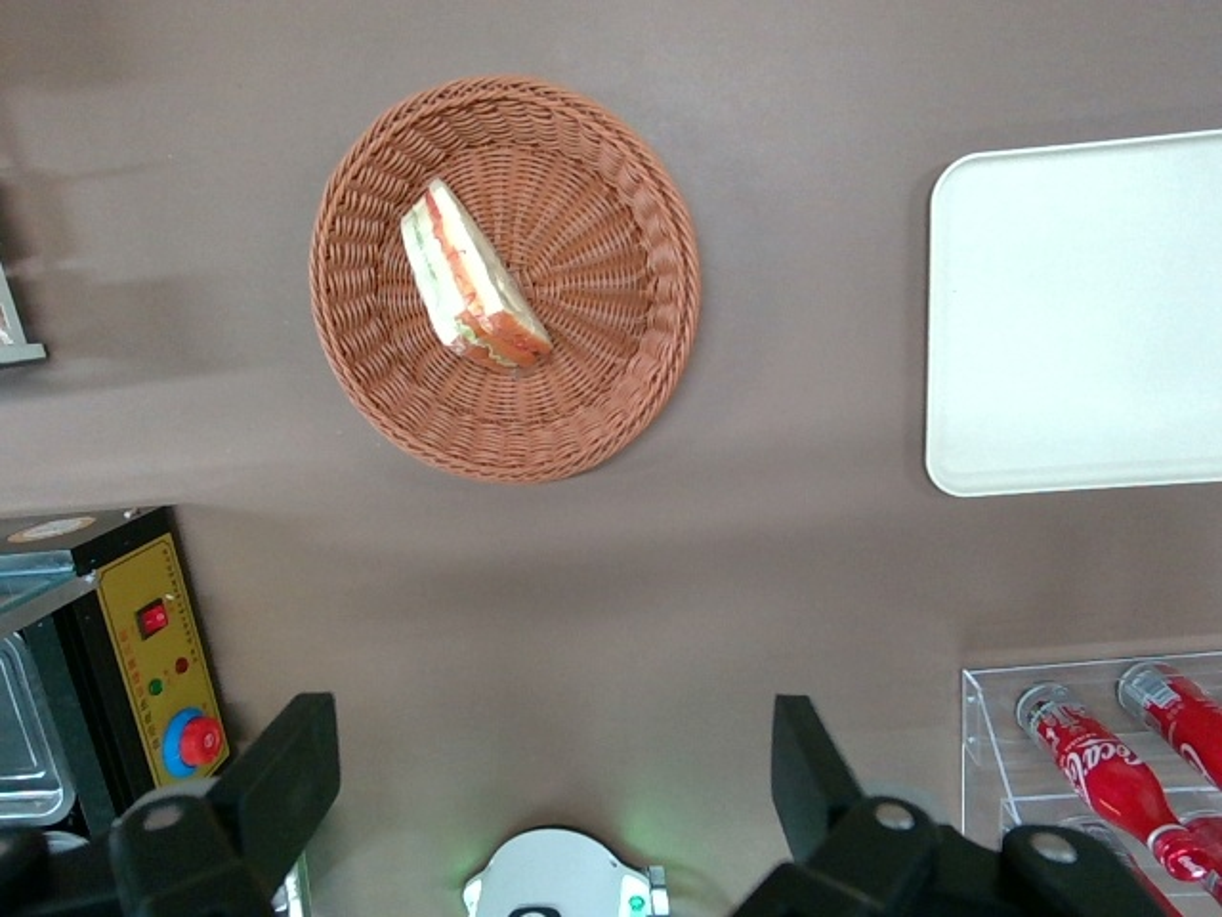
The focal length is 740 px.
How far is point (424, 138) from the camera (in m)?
0.544
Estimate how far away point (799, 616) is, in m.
0.654
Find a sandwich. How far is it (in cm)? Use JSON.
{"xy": [474, 285], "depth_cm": 49.4}
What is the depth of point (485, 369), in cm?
60.8
